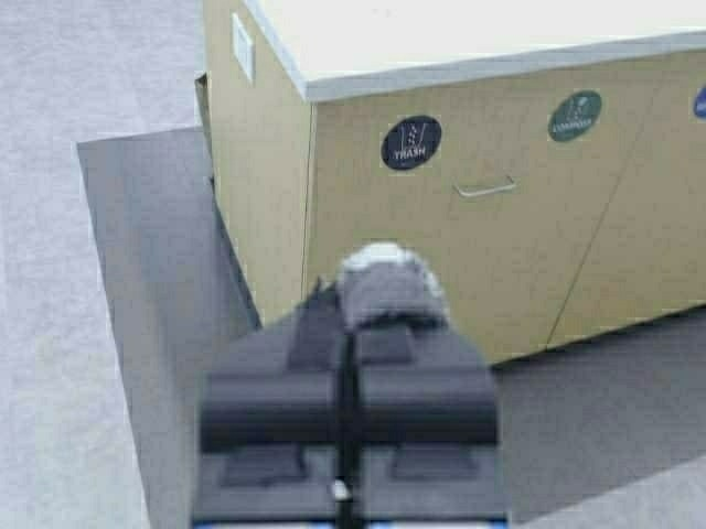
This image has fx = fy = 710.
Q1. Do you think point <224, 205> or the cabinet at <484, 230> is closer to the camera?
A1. the cabinet at <484, 230>

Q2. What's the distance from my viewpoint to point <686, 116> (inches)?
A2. 48.1 inches

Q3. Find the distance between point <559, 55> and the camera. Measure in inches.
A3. 38.3 inches

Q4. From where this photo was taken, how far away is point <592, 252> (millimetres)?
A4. 1405 millimetres

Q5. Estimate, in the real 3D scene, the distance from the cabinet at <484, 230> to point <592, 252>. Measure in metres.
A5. 0.312 metres

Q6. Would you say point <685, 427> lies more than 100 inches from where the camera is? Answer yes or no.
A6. no

